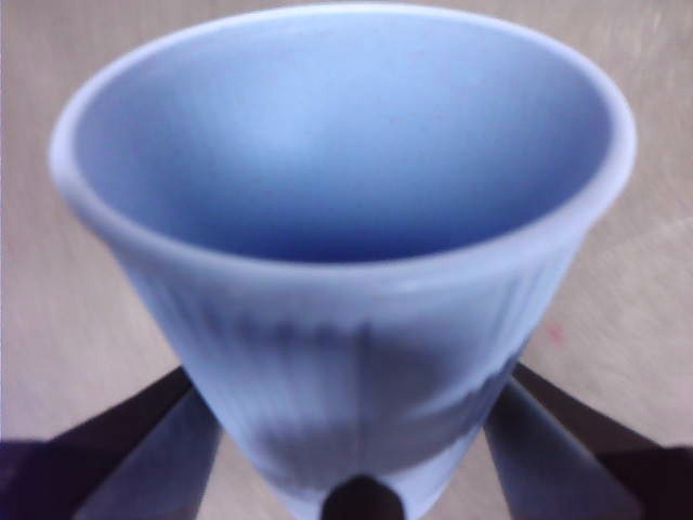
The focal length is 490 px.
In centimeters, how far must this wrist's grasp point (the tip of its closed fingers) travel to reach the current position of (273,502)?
9.0

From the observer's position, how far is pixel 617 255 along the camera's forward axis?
0.864 ft

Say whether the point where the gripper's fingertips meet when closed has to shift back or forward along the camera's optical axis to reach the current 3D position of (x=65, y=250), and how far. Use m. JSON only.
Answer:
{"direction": "forward", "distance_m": 0.035}

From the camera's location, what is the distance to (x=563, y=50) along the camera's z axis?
8.5cm

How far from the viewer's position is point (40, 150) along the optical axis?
0.169 m

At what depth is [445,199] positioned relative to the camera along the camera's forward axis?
11.3 centimetres

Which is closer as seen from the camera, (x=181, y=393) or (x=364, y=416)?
(x=364, y=416)

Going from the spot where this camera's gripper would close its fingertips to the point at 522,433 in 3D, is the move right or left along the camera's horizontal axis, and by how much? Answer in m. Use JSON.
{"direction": "right", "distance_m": 0.035}

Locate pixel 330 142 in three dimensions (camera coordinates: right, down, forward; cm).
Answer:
(-0.6, -2.7, 11.3)

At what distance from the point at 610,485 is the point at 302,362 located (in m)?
0.052

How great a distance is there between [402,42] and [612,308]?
0.214 m

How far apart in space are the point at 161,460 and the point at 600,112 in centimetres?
9.4

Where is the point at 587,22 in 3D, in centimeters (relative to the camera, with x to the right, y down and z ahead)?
(12.9, -13.2, 27.3)

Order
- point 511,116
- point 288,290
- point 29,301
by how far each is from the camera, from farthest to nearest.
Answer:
1. point 29,301
2. point 511,116
3. point 288,290

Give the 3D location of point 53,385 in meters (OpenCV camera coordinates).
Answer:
(-0.100, 0.042, 0.163)

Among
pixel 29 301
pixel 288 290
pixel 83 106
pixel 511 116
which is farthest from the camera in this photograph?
pixel 29 301

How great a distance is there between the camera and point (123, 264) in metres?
0.060

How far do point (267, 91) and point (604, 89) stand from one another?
2.53 inches

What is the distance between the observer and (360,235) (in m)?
0.127

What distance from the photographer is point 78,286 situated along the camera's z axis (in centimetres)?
16.9

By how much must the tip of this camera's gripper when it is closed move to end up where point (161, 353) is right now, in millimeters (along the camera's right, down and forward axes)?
(-70, 8, 43)

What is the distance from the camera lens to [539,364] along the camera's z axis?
9.38 inches

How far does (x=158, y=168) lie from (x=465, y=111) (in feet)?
0.202

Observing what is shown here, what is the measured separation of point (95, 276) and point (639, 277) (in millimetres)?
264

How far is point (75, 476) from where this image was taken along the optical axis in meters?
0.065

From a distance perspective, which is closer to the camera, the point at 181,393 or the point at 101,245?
the point at 181,393

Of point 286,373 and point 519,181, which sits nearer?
point 286,373
